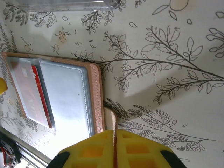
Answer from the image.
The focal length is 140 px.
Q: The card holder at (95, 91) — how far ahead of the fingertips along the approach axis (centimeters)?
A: 3.2 cm
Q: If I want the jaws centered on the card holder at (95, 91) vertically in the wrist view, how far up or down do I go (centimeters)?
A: 1.7 cm up
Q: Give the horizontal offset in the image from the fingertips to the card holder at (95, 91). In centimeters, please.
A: 1.6 cm to the left
